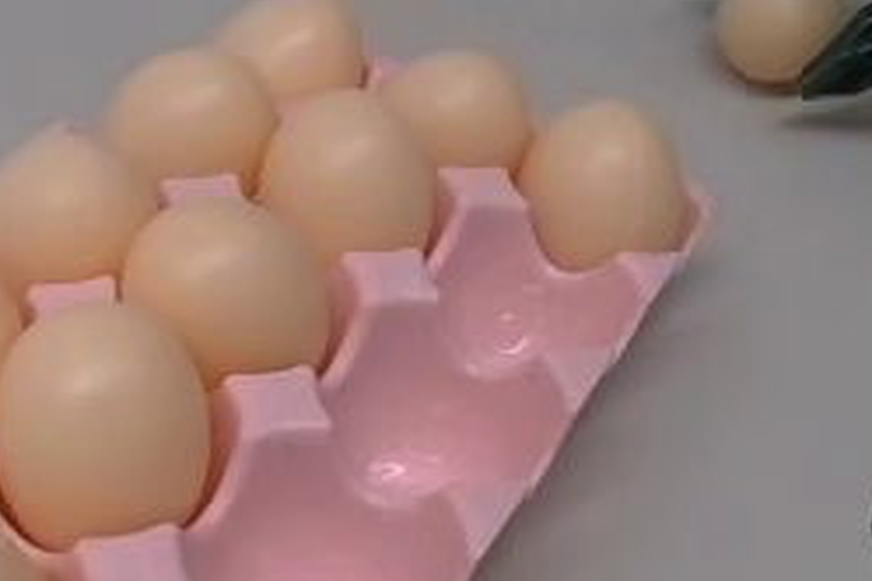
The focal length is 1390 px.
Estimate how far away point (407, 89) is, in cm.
32.1
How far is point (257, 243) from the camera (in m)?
0.262
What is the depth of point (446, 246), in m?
0.301
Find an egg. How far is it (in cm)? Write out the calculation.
Pixel: (99, 421)
Endpoints: (72, 310), (122, 532)
Size in the image = √((122 − 72)² + (532 − 310)²) = 228 px
Physical size ≈ 4.0 cm
Distance = focal length × physical size / size in the image = 1390 × 4.0 / 228 = 24.4 cm
